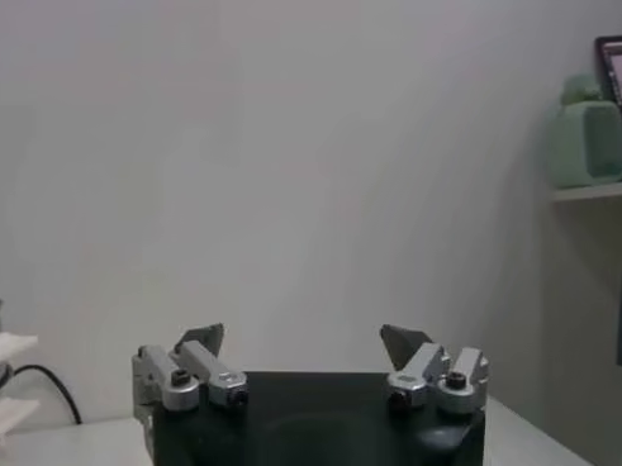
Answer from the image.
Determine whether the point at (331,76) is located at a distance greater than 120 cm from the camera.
No
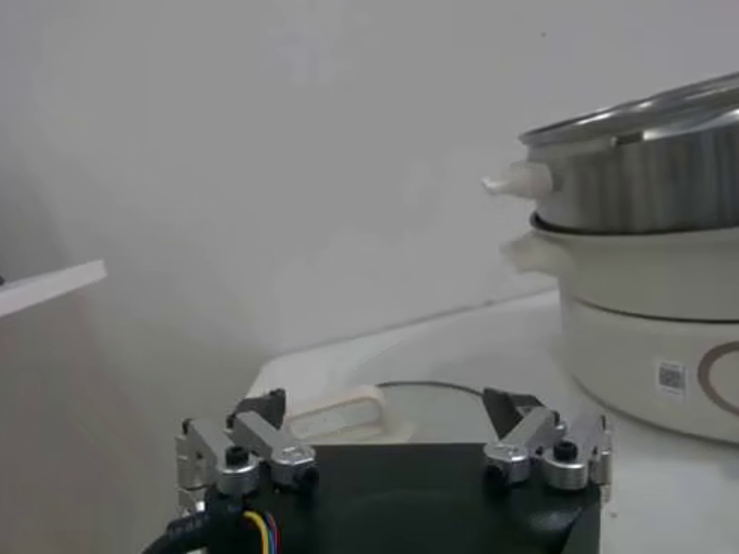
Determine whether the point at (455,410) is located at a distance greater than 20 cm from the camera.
Yes
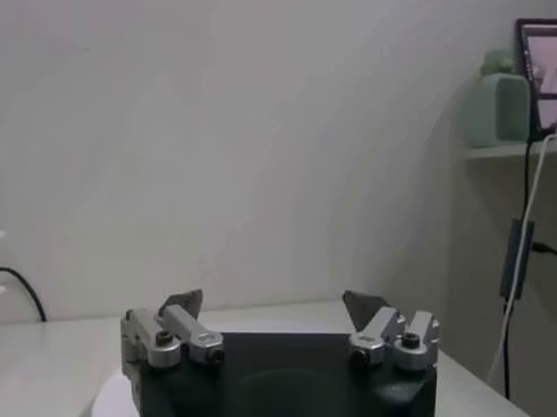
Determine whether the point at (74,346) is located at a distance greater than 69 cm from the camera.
No
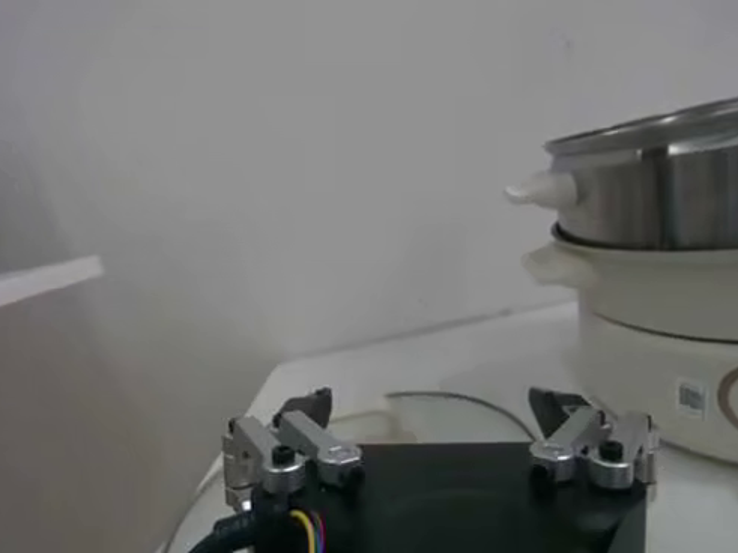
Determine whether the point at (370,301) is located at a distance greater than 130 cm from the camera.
No
